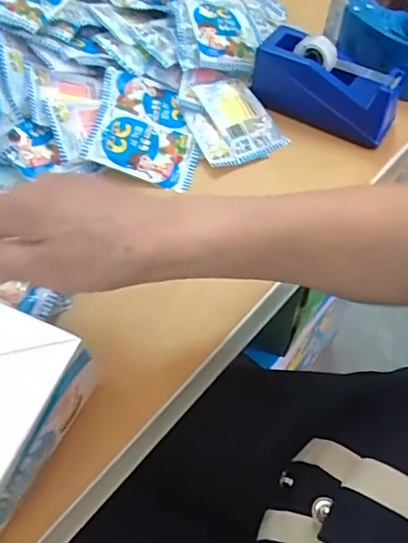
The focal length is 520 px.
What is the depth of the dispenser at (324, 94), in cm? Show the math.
Opposite edges: (255, 55), (392, 123)
Physical size ≈ 15.7 cm
Apparent size = √((392 - 255)² + (123 - 55)²) = 153 px
Depth = focal length × physical size / apparent size = 520 × 15.7 / 153 = 53.4 cm
